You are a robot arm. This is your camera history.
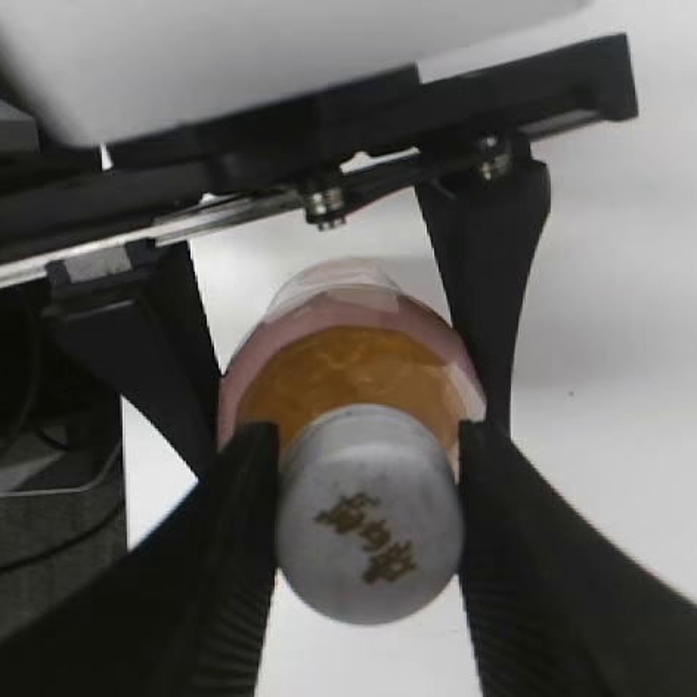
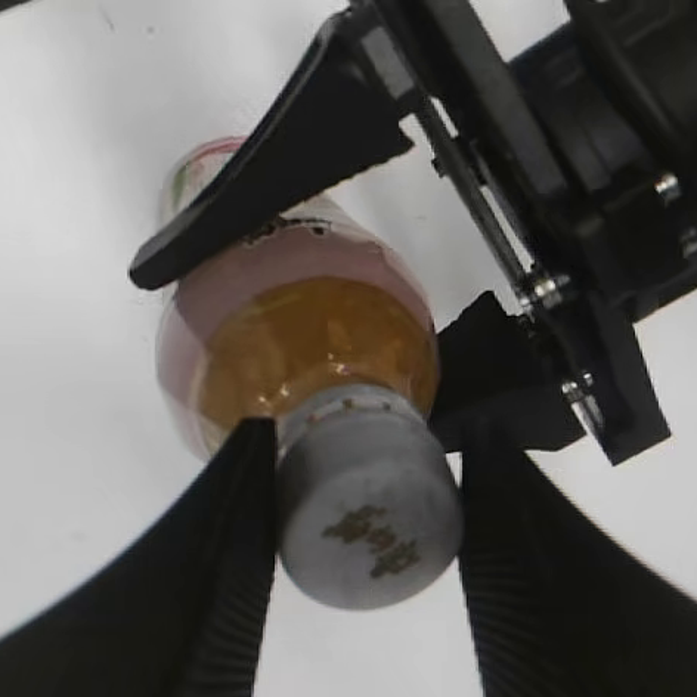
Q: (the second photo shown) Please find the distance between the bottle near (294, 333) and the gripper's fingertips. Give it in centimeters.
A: Around 3 centimetres, I'd say.
